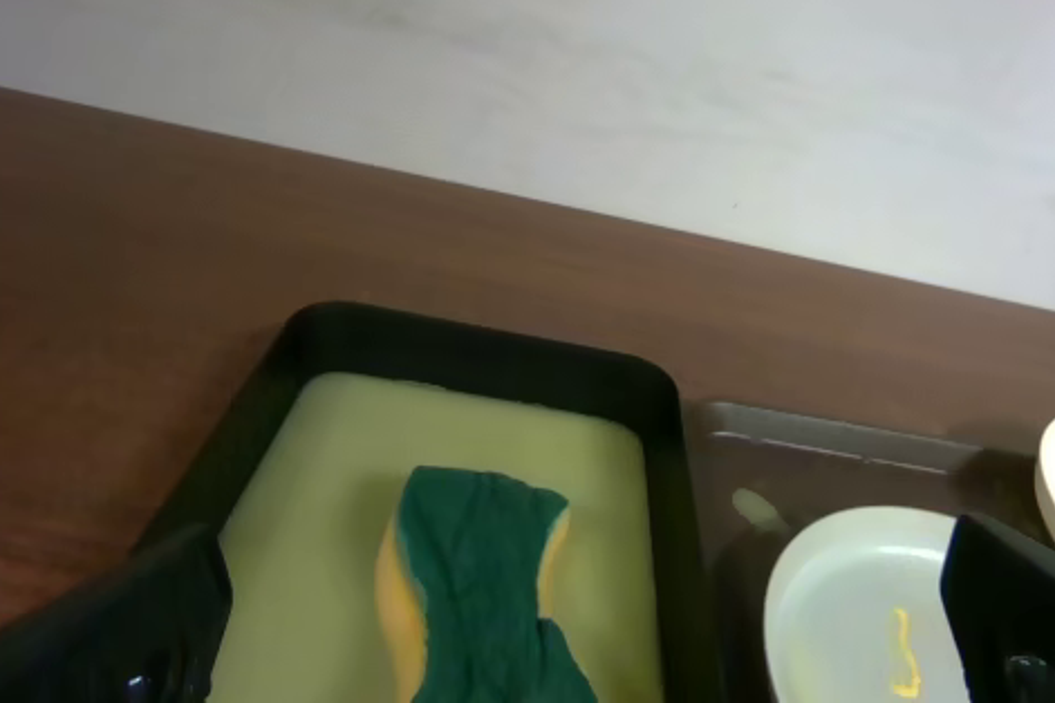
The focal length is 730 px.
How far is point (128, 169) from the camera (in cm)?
52.3
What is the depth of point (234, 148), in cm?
59.1
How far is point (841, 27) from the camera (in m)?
0.555
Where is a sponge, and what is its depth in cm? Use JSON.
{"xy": [478, 531], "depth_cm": 26.8}
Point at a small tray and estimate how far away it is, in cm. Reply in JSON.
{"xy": [820, 466], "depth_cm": 39.7}
